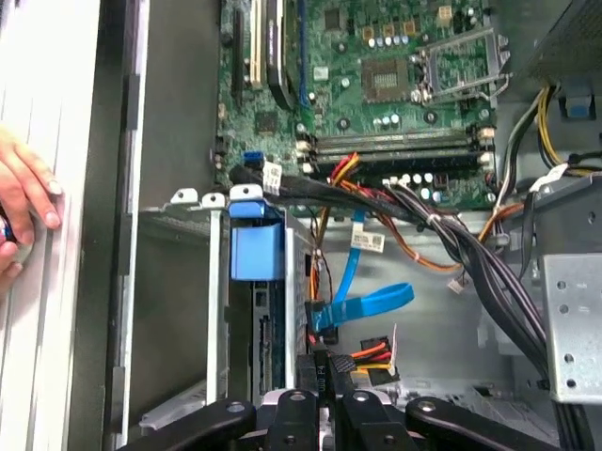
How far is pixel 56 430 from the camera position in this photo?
0.36 metres

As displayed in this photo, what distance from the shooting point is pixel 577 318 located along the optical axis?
0.510 ft

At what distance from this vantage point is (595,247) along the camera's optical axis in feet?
0.58

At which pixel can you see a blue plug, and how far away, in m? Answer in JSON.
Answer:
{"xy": [321, 320], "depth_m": 0.230}

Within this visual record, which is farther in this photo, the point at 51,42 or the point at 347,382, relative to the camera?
the point at 51,42

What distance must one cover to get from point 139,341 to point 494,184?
283mm

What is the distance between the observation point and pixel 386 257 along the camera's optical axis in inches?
12.99

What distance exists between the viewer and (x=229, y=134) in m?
0.35

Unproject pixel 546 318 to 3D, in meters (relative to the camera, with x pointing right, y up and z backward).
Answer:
(0.108, -0.039, -0.161)

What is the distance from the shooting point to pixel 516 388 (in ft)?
0.94

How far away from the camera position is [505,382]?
298mm

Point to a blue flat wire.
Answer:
(362,303)

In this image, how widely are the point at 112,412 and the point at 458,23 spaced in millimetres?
385

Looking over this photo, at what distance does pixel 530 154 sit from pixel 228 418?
31.8 centimetres

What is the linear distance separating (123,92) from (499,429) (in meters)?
0.21

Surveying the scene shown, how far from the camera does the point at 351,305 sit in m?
0.22

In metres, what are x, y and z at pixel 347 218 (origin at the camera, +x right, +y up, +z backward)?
(0.044, 0.010, -0.334)

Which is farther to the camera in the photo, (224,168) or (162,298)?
(224,168)

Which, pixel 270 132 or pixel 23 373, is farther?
pixel 23 373
